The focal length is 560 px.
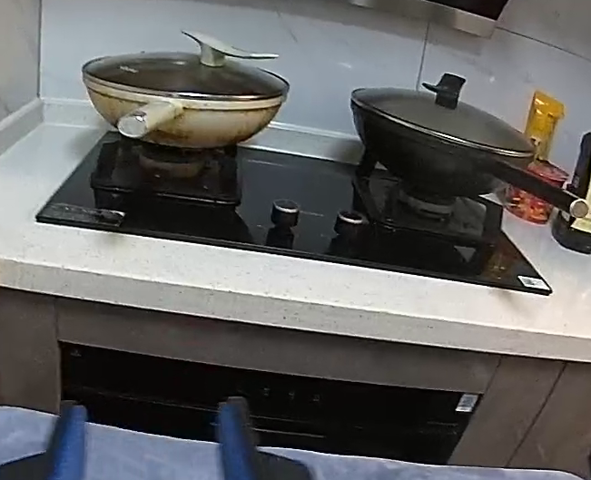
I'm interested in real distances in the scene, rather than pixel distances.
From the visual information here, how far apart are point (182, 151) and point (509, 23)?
2.564ft

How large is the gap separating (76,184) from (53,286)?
237 millimetres

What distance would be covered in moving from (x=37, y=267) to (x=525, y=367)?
67.1cm

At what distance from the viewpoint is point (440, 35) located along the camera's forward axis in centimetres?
111.3

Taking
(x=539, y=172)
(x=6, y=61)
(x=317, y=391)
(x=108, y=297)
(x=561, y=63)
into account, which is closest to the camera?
(x=108, y=297)

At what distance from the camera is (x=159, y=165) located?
86.4 centimetres

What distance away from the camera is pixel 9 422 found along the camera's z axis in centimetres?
44.7

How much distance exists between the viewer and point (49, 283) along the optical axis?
0.61 meters

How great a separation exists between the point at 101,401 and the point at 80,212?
0.27 meters

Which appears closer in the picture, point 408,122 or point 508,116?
point 408,122

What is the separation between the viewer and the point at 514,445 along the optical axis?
0.82 meters

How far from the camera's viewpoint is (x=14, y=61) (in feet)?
2.98

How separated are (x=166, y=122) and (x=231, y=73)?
0.494ft

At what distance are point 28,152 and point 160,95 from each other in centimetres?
36.6

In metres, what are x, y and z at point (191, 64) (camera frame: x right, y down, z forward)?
(-0.149, -0.267, 0.811)

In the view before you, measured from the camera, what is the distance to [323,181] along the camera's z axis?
102.5cm

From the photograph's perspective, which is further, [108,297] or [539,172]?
[539,172]

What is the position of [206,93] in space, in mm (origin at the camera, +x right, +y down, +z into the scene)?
(-116, -202, 745)

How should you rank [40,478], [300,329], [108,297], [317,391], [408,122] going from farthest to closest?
[408,122] → [317,391] → [300,329] → [108,297] → [40,478]

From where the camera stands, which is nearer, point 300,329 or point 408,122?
point 300,329

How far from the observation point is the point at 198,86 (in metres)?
0.76

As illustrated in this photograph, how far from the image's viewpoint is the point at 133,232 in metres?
0.71

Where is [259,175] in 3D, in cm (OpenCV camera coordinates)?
(-6.2, -11.3, 98.2)
